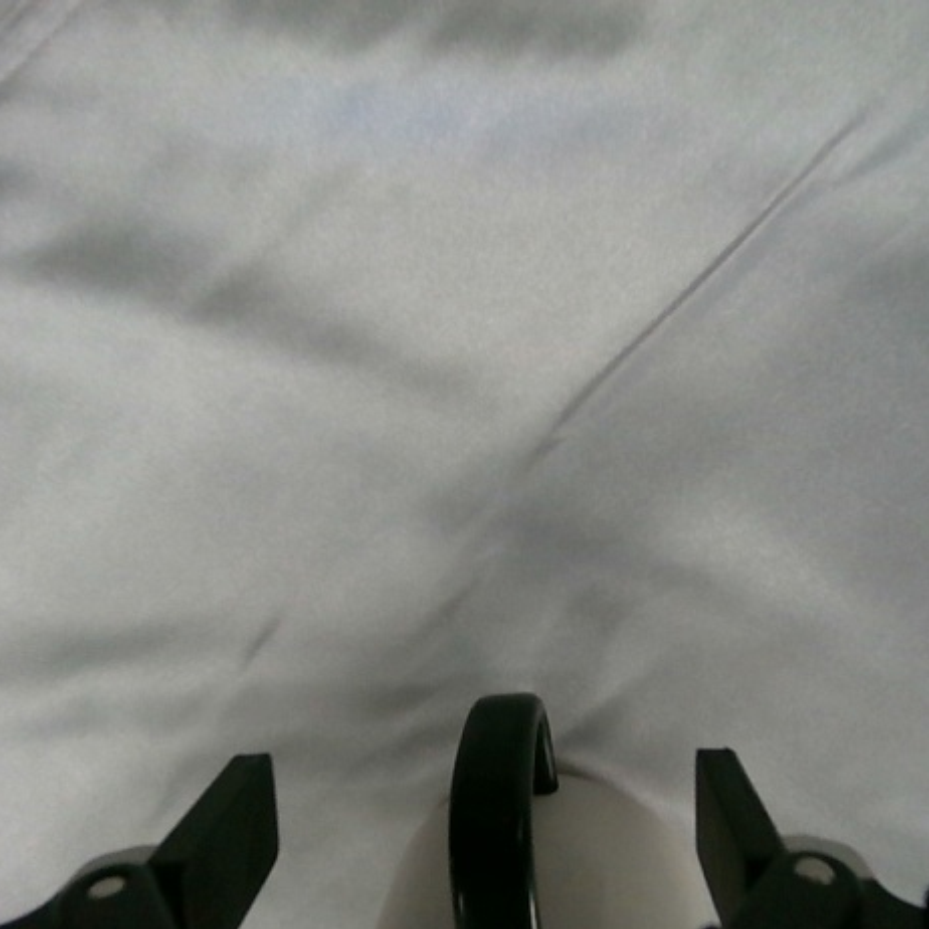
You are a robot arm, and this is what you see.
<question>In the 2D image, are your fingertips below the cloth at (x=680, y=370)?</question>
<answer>Yes.</answer>
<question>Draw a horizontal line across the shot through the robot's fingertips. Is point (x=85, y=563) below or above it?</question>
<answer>Above.</answer>
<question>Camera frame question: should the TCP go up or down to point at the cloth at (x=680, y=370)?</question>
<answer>Up.</answer>
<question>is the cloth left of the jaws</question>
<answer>No.</answer>
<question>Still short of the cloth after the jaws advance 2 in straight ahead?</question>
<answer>No.</answer>
